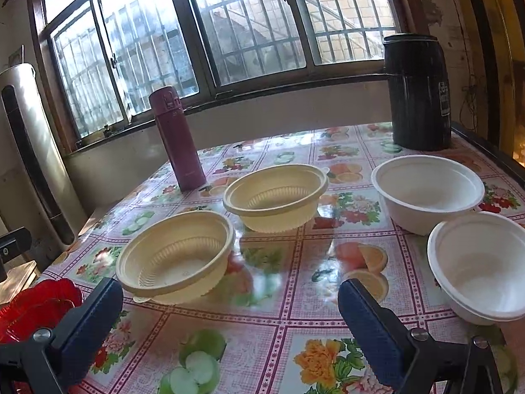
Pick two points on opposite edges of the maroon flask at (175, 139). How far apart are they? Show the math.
True span ~ 6.0 cm
Endpoints: (163, 143), (191, 134)
Span in the image = sqrt((191 - 163)**2 + (143 - 134)**2) = 29 px
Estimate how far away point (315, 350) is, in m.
0.17
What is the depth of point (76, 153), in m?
1.78
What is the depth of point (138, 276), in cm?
29.1
